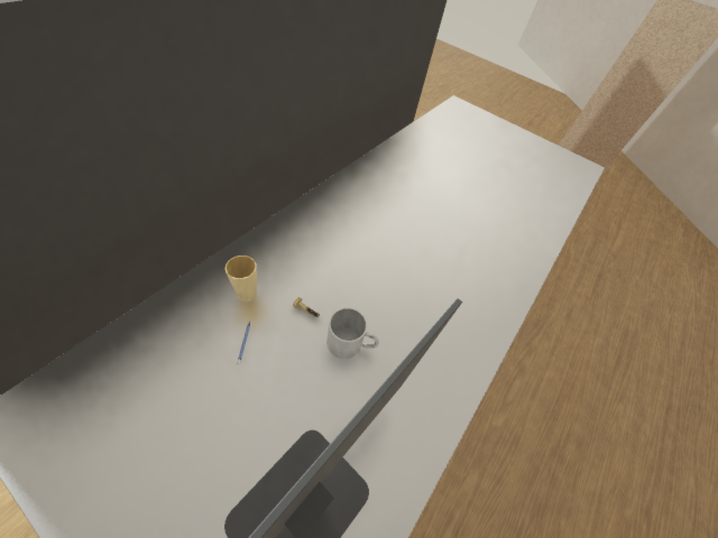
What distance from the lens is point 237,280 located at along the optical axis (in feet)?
2.49

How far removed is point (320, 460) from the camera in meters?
0.30

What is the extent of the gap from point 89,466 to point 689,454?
2.33 meters

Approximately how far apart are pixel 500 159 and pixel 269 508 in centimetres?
139.1

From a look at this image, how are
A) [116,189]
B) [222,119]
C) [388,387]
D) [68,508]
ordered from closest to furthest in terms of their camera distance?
1. [388,387]
2. [68,508]
3. [116,189]
4. [222,119]

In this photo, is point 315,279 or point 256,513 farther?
point 315,279

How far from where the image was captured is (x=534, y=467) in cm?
147.4

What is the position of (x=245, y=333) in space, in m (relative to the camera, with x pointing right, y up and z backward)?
(-0.266, -0.151, -0.794)

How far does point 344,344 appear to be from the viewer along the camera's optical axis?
733 millimetres

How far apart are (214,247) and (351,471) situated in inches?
33.66

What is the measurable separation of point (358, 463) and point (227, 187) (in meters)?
0.86

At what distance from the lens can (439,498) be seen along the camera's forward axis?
1.36 metres

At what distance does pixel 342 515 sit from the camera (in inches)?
24.07

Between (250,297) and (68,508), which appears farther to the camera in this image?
(250,297)

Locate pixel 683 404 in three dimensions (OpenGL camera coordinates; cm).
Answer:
(167.4, -69.7, -175.2)

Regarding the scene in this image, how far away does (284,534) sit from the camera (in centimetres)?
58.5

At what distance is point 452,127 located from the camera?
149.7cm
